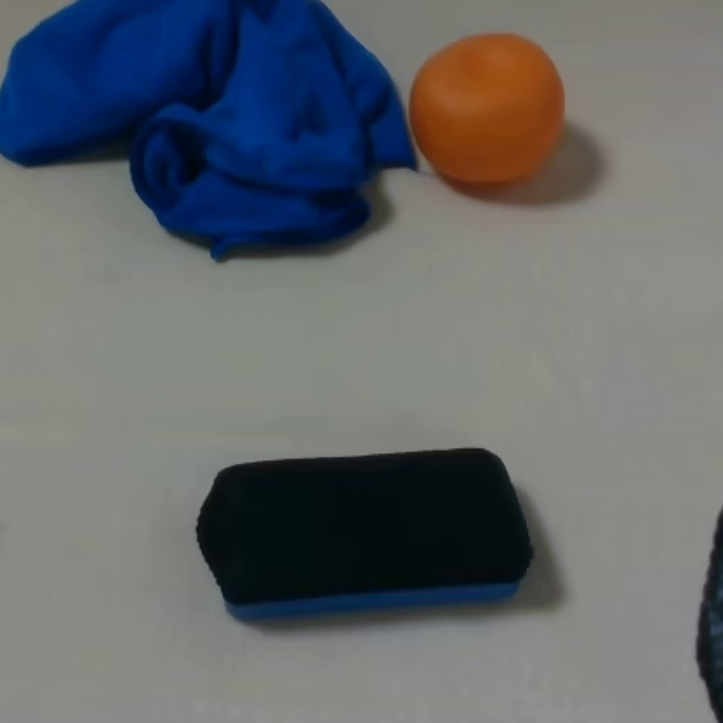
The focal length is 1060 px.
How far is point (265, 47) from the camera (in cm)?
54.0
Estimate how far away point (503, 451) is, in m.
0.442
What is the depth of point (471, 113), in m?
0.499
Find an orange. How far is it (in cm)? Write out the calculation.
Position in the image: (489, 94)
Endpoints: (411, 108), (563, 108)
Span in the image = 563 - 411 = 152 px
Real span: about 7.2 cm
Depth = focal length * real span / span in the image = 1060 * 7.2 / 152 = 50.2 cm
